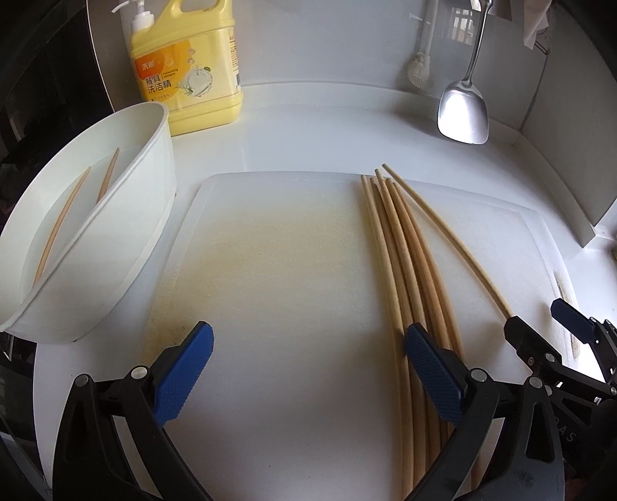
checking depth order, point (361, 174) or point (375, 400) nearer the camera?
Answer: point (375, 400)
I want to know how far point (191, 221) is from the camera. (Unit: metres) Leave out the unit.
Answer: 0.168
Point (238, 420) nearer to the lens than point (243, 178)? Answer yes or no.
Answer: Yes
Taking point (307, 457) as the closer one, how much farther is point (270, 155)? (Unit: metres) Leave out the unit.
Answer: 0.143
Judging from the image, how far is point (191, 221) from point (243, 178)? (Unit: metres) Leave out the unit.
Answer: 0.059
